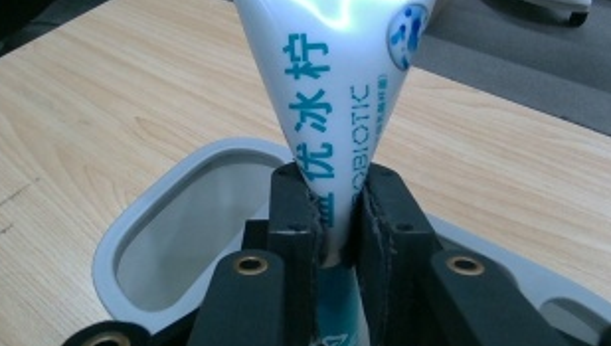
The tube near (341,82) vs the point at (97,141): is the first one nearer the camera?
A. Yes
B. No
A. Yes
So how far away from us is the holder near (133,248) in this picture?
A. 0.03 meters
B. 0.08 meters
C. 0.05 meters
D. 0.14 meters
D. 0.14 meters
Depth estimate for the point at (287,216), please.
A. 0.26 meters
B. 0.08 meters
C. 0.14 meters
B. 0.08 meters
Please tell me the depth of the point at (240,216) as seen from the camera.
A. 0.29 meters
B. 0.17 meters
B. 0.17 meters
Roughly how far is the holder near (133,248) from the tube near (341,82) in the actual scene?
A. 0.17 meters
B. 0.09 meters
B. 0.09 meters
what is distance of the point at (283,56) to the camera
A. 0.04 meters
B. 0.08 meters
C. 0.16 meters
B. 0.08 meters
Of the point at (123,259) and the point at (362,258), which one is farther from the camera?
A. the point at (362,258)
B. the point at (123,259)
B. the point at (123,259)
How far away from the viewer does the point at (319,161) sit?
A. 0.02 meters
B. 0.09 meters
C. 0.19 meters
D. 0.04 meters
B. 0.09 meters
